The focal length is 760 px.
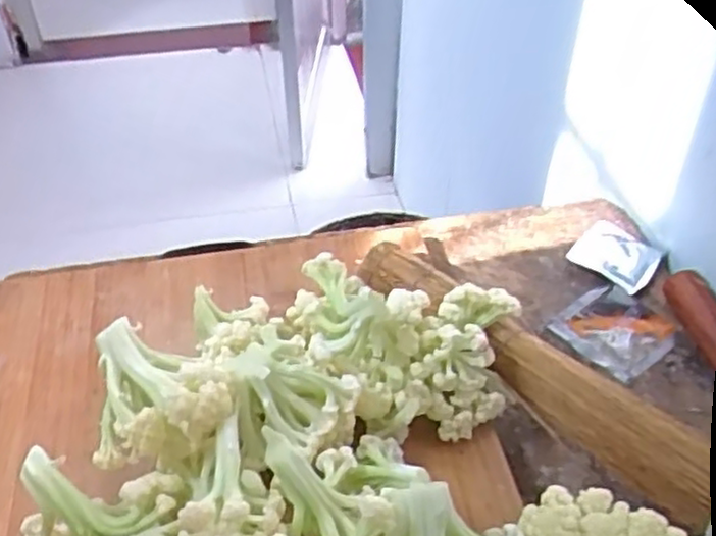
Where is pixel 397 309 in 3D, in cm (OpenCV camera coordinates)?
(2.5, 2.7, 49.2)

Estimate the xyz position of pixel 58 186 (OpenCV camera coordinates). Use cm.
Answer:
(-83.9, -22.7, 213.6)

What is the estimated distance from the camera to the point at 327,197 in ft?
6.50

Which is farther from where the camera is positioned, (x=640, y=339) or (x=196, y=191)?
(x=196, y=191)

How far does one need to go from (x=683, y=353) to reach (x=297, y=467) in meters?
0.34

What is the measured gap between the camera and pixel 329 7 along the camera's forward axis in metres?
2.56

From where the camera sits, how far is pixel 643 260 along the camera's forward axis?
0.66m

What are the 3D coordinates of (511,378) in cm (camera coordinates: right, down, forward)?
(10.6, 7.6, 52.4)

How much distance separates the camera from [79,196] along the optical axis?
6.789 feet

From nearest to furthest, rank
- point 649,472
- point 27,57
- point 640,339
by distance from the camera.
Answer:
1. point 649,472
2. point 640,339
3. point 27,57

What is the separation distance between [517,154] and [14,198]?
1.40 m

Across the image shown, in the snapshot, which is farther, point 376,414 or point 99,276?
point 99,276

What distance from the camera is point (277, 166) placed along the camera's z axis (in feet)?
6.60

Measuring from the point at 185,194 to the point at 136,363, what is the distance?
1625mm

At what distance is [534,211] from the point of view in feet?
2.38

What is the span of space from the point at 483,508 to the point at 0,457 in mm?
321

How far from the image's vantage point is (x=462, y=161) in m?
1.97

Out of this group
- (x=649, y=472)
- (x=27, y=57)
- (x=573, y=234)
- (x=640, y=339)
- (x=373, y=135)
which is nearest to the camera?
(x=649, y=472)

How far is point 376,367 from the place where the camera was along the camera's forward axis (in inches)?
19.60

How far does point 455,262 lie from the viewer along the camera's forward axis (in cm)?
67.2

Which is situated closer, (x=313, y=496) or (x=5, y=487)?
(x=313, y=496)

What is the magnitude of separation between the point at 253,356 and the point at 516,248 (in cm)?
32.1
